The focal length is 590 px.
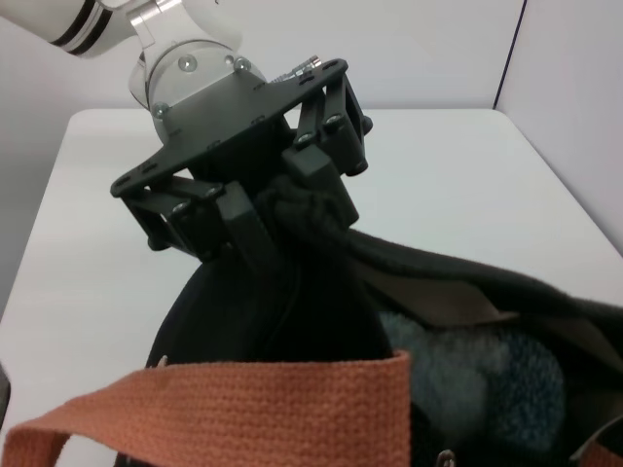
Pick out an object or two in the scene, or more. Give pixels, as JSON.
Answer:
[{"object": "bag", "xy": [283, 332]}]

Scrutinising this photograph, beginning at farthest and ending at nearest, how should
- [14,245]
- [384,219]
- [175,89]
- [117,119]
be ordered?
[14,245] → [117,119] → [384,219] → [175,89]

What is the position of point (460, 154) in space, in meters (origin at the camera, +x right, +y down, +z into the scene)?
(0.180, -0.103, 0.747)

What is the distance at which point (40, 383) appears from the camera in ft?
1.449

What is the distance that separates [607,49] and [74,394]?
0.608 m

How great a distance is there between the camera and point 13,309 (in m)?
0.496

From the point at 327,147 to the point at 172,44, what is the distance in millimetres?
140

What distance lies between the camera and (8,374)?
447 millimetres

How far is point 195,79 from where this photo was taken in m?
0.259

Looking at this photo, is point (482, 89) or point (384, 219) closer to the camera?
point (384, 219)

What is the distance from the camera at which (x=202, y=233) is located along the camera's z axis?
174mm

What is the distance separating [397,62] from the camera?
2.621 ft

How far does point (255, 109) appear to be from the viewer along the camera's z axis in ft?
0.673

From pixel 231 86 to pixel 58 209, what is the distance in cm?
42.8

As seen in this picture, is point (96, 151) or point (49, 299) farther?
point (96, 151)

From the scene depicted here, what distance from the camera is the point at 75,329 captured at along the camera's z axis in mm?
484

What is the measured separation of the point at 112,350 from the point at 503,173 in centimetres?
48.9

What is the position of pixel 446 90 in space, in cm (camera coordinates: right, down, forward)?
(18.1, -20.4, 83.5)
